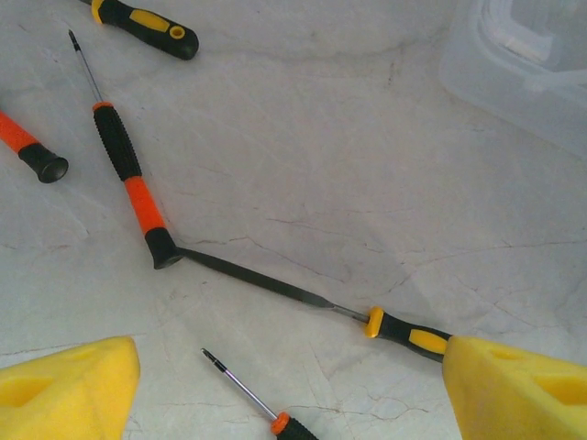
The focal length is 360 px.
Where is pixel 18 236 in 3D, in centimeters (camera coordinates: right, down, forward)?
(-13.4, 0.8, 17.8)

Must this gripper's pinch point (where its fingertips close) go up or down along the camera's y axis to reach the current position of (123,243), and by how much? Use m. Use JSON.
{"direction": "up", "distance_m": 0.024}

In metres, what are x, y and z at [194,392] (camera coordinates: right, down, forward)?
(-0.046, 0.085, 0.177)

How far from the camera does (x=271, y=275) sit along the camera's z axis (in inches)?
7.72

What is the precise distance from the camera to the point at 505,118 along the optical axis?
0.814 ft

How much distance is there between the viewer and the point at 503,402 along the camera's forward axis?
69mm

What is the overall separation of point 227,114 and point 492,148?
0.176 metres

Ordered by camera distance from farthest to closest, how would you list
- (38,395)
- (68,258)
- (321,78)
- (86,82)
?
(321,78) > (86,82) > (68,258) > (38,395)

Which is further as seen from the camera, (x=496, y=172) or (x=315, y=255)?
(x=496, y=172)

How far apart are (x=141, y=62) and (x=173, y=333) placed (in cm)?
15.5

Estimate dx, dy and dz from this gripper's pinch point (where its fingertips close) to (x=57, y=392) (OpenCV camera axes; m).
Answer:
(-0.042, -0.004, -0.029)

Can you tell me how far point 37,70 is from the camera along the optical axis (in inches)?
7.77

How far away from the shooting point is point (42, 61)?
19.9 centimetres

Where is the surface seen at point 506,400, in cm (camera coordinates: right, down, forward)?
(4.2, 3.4, 6.8)

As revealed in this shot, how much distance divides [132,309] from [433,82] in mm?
234

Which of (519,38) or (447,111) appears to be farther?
(519,38)

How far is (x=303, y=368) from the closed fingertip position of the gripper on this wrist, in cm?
10.5

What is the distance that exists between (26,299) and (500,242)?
0.879 ft

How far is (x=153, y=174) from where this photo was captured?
0.645 feet

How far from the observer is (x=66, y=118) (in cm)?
19.5

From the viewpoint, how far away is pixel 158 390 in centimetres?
17.4

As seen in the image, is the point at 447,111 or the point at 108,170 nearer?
the point at 108,170

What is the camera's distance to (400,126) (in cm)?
23.2

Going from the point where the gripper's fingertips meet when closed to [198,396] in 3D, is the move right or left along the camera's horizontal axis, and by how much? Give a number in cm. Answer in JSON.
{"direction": "left", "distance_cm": 4.5}

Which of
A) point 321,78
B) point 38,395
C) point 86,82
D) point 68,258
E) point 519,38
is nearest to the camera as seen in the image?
point 38,395

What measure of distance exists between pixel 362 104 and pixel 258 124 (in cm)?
7.0

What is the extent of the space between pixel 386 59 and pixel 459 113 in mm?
61
